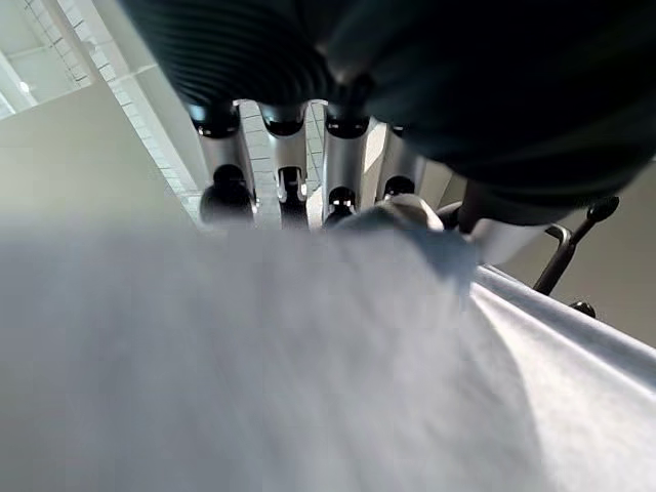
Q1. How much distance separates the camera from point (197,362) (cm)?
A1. Looks like 7.5 cm.

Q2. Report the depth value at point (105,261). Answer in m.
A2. Looks like 0.101 m.

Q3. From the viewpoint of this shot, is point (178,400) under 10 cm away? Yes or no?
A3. yes

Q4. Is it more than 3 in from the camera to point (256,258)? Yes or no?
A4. yes

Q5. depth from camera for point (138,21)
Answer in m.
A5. Maybe 0.064 m.

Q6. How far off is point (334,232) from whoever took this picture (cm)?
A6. About 10.3 cm from the camera.

